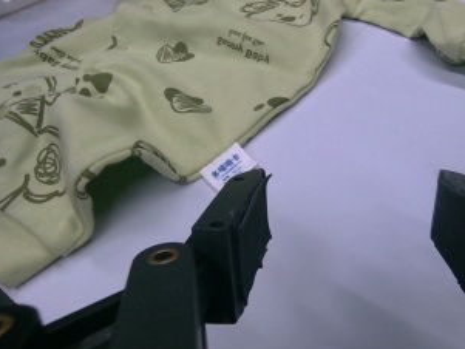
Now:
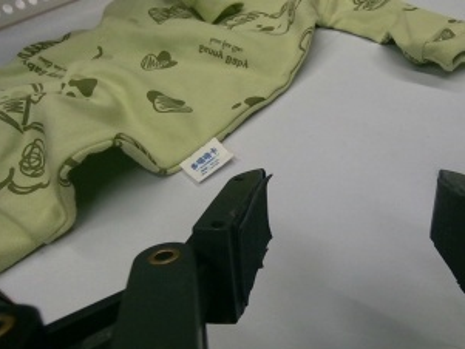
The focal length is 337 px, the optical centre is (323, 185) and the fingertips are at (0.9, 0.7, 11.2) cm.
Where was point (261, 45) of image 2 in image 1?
[283, 38]
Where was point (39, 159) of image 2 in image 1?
[54, 165]
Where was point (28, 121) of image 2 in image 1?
[42, 124]
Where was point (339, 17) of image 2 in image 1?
[365, 8]
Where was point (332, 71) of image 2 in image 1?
[359, 69]
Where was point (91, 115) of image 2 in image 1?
[108, 118]
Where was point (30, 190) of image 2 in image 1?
[46, 199]
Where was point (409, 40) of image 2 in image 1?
[444, 38]
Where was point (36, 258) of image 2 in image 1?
[53, 271]
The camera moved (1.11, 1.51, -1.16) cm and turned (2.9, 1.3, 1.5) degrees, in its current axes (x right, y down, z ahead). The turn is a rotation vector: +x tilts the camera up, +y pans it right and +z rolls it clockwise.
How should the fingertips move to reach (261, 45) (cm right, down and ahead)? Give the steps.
Match in image 1: (283, 38)
Lens distortion: small
Without the rotation = (283, 38) rotated by (-2.9, -1.3, -1.5) degrees = (273, 59)
Parallax in y = 59 - 45 = 14 px
Pixels from centre = 59 - 185 = -126 px
Depth = (focal length · move down - pixels from centre · move ahead) / parallax = (337 · 1.51 - (-126) · (-1.16)) / 14 = (508.87 - 146.16) / 14 = 362.71 / 14 = 25.9 cm
Right of the camera = (x - centre x) · depth / focal length = (261 - 323) · 25.9 / 337 = -4.8 cm
Down from the camera = (y - centre y) · depth / focal length = (45 - 185) · 25.9 / 337 = -10.8 cm
From the fingertips = (right, down, depth) - fingertips = (-4.8, -10.8, 25.9) - (0.9, 0.7, 11.2) = (-5.7, -11.5, 14.7) cm
Would closing now pinch that exact spot? no
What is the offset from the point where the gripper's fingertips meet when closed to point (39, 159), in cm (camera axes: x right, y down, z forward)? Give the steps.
Match in image 1: (54, 165)
Lens distortion: small
Without the rotation = (54, 165) rotated by (-2.9, -1.3, -1.5) degrees = (41, 189)
Parallax in y = 189 - 159 = 30 px
Pixels from centre = 189 - 185 = 4 px
Depth = (focal length · move down - pixels from centre · move ahead) / parallax = (337 · 1.51 - 4 · (-1.16)) / 30 = (508.87 - (-4.64)) / 30 = 513.51 / 30 = 17.1 cm
Right of the camera ≈ -14.6 cm
Down from the camera ≈ -1.3 cm
From the fingertips = (right, down, depth) - fingertips = (-14.6, -1.3, 17.1) - (0.9, 0.7, 11.2) = (-15.5, -2.0, 5.9) cm
Would closing now pinch that exact spot? no
